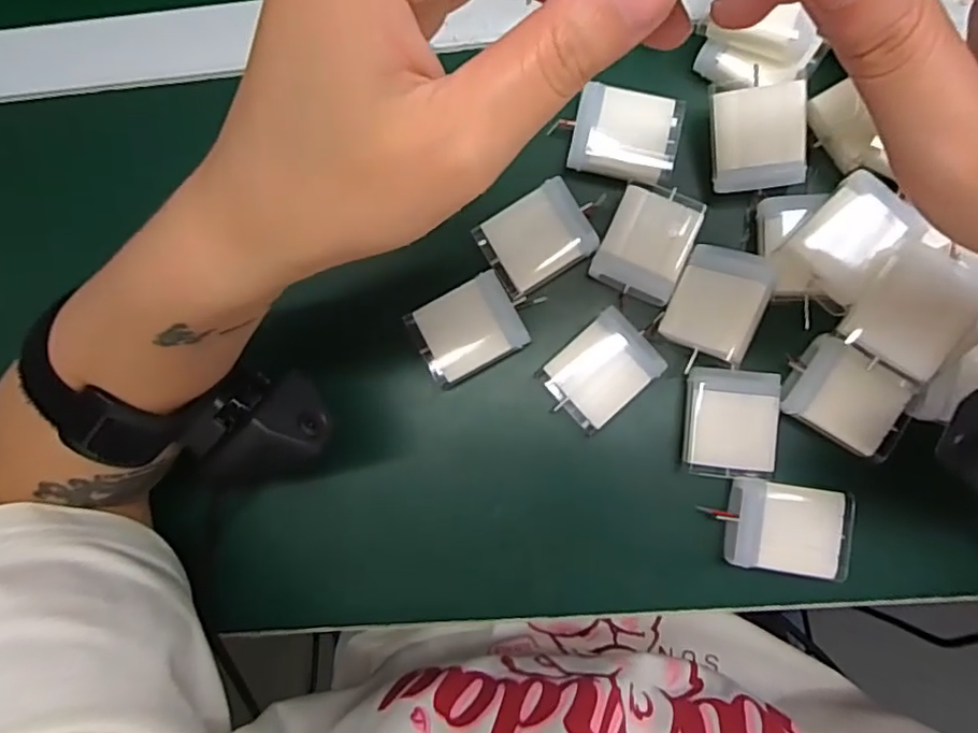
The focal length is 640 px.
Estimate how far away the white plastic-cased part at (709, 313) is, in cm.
30.3
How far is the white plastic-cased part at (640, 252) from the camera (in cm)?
31.4
